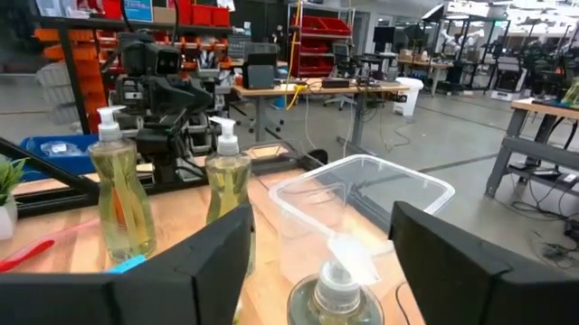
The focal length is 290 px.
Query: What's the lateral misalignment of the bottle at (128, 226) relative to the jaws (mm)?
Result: left: 270 millimeters
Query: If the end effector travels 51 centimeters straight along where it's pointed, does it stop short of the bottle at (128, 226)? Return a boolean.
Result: false
